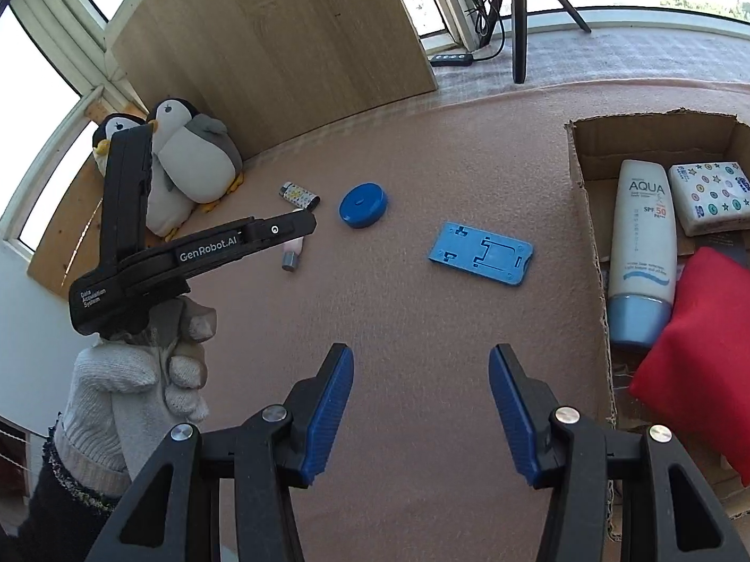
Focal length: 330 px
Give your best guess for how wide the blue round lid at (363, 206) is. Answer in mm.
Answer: about 48mm
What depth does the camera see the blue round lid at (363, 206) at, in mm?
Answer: about 311mm
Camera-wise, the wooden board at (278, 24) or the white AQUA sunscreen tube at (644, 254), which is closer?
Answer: the white AQUA sunscreen tube
